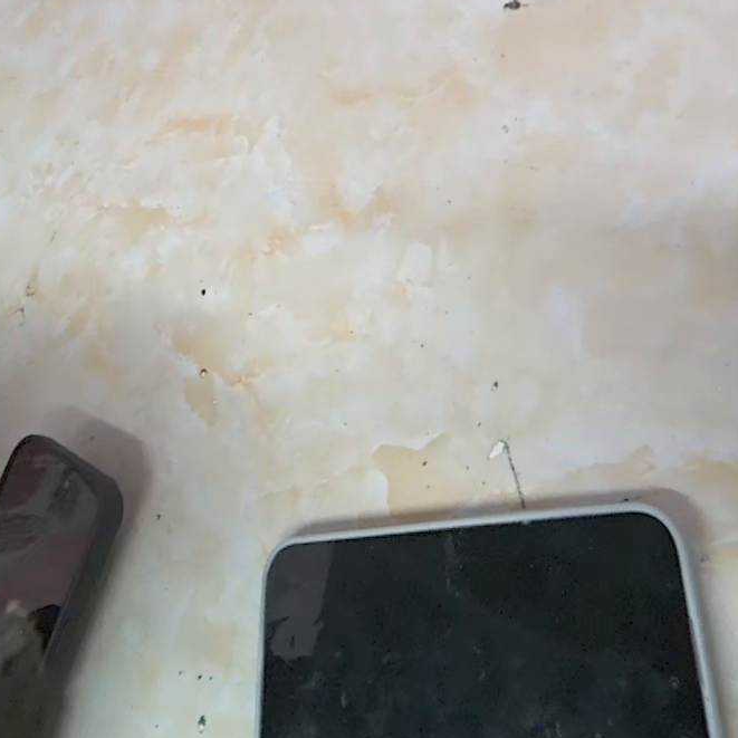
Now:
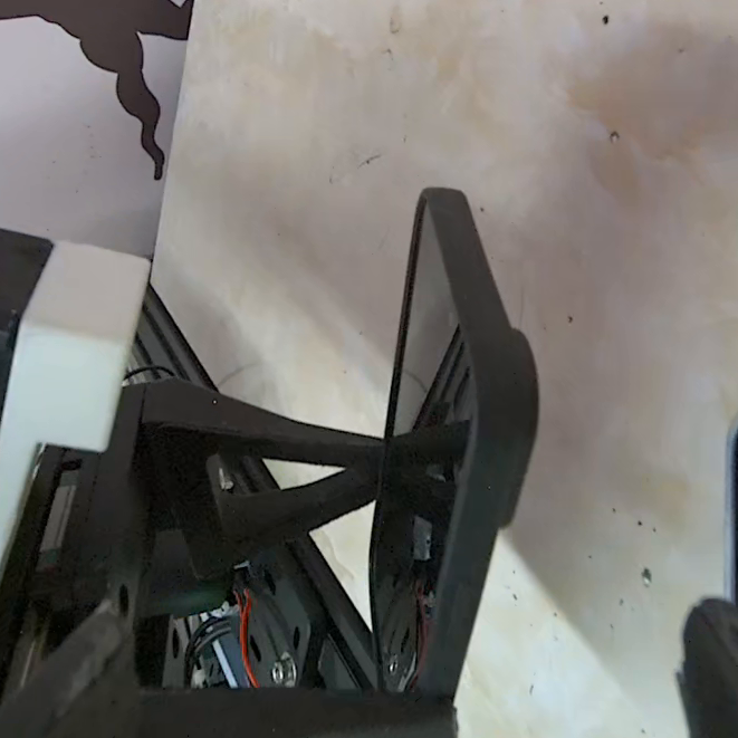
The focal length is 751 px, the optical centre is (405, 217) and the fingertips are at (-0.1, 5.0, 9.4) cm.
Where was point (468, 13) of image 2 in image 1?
[99, 283]
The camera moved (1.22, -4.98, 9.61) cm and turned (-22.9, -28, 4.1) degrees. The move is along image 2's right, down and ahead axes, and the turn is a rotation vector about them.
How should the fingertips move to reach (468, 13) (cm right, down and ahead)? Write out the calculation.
In image 1: (99, 283)
Lens distortion: small, but non-square pixels can throw off triangulation
Depth by eye ≈ 30.5 cm
Right of the camera ≈ 2.5 cm
Down from the camera ≈ -7.7 cm
Offset = (right, down, depth) − fingertips = (2.5, -7.7, 30.5) − (-0.1, 5.0, 9.4) = (2.6, -12.7, 21.1) cm
Between the fingers? no
